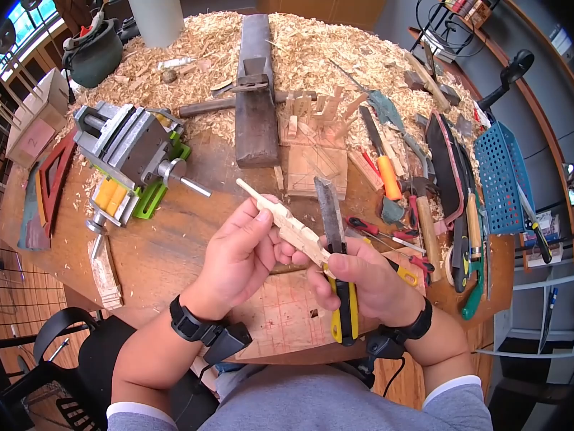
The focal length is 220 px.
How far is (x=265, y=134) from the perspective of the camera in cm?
29.5

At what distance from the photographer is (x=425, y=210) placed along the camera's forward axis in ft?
1.09

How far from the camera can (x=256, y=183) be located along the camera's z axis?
32.5 cm

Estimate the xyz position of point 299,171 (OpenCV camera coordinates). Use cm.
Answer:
(1.8, -6.4, 32.4)

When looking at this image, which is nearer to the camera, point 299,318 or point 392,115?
point 299,318

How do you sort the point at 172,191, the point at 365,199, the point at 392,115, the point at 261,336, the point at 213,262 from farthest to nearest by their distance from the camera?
the point at 392,115, the point at 365,199, the point at 172,191, the point at 261,336, the point at 213,262

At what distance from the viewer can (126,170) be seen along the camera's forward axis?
19.8 cm

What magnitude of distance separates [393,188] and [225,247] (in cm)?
27.4

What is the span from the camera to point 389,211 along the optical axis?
321 millimetres

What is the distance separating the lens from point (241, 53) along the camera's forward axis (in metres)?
0.33

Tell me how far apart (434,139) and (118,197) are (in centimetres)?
53.8

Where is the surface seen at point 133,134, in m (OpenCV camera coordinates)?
(-0.170, -0.091, 0.190)

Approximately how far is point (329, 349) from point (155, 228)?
0.32 meters

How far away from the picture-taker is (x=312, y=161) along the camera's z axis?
317mm

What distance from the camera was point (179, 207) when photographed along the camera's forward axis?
30.3 centimetres

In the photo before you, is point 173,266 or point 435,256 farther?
point 435,256

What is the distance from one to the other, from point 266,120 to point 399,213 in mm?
251

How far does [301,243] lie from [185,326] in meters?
0.16

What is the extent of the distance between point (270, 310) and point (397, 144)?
1.174ft

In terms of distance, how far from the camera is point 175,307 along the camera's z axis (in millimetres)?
215

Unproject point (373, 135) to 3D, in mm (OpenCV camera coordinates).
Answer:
(156, -143, 359)

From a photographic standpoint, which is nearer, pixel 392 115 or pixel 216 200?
pixel 216 200

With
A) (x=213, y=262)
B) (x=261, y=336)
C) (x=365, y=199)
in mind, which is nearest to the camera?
(x=213, y=262)
